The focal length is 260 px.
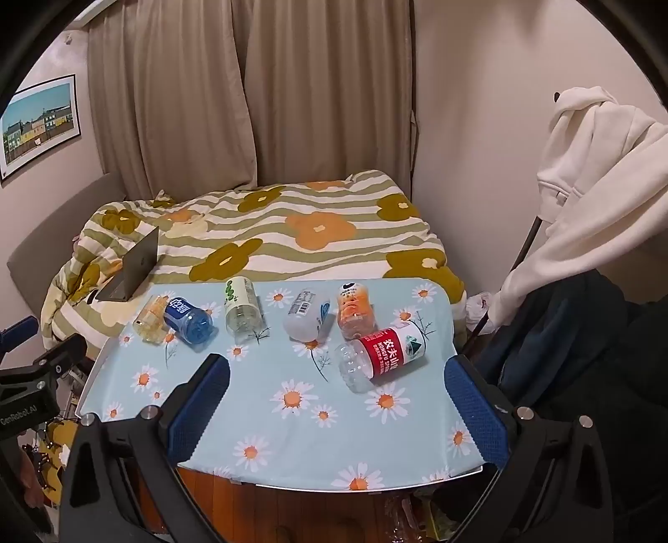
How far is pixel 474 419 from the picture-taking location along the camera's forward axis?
0.264 ft

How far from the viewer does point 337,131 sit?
55.40 inches

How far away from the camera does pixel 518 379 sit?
0.883 feet

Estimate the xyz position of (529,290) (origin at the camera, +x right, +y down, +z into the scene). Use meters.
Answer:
(0.211, 0.007, 0.221)

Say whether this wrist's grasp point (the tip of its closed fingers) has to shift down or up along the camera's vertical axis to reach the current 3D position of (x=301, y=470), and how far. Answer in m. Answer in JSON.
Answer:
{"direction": "down", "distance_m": 0.200}

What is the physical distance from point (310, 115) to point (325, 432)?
1.59 m

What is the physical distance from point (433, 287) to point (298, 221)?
73.3 centimetres

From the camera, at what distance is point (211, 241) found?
1055mm

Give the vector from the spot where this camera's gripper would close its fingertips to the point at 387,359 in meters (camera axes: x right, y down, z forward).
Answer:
(0.070, 0.066, 0.209)

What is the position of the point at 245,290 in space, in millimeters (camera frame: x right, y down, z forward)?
(-162, 11, 443)

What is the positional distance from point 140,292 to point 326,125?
1355mm

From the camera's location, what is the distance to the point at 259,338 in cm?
43.2

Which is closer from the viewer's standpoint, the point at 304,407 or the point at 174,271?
the point at 304,407

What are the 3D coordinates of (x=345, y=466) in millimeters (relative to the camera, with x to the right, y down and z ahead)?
(13, 232, 267)

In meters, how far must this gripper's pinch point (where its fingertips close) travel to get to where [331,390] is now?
0.26

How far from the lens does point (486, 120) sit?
66.4 cm

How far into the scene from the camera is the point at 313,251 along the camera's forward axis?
951 millimetres

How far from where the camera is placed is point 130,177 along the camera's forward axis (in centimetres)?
129.3

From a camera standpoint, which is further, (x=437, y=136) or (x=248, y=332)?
(x=437, y=136)

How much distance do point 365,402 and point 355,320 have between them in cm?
12.4

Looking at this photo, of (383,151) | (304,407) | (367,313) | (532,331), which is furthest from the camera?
(383,151)

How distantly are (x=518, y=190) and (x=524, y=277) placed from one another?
0.59m

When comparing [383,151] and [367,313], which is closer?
[367,313]

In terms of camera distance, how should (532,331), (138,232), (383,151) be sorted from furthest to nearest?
(383,151), (138,232), (532,331)

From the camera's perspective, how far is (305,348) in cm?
41.5

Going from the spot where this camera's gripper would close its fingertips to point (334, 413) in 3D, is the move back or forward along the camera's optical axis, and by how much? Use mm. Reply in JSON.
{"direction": "forward", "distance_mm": 199}

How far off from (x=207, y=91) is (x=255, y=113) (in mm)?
350
